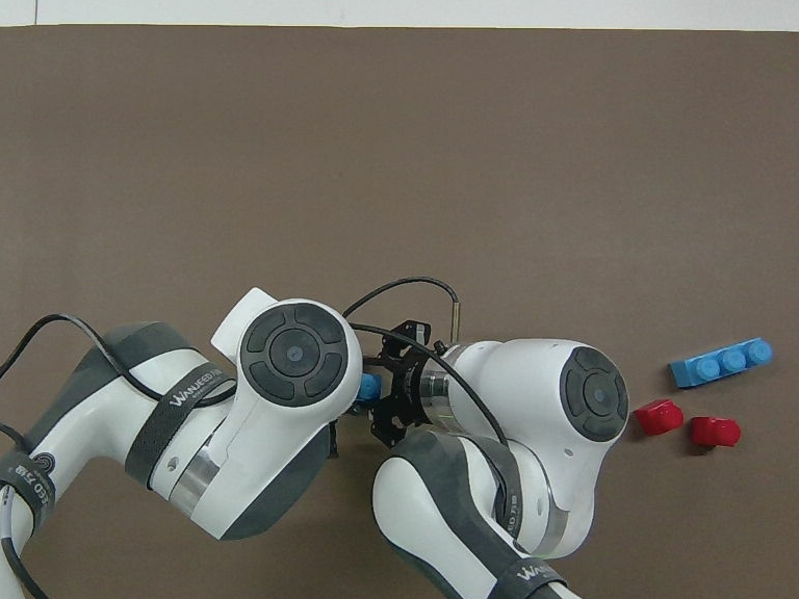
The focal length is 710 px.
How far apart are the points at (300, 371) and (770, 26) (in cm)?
83.6
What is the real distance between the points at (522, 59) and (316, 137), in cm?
27.6
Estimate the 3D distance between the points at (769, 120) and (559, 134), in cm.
26.2
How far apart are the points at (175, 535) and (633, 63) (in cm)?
80.4
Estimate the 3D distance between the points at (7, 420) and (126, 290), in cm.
20.6
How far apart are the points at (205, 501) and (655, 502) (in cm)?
59.5
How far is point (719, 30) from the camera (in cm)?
89.6
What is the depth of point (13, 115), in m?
0.885
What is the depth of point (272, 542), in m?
0.830
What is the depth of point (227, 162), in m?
0.883
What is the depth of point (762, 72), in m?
0.891
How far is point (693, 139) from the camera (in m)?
0.884
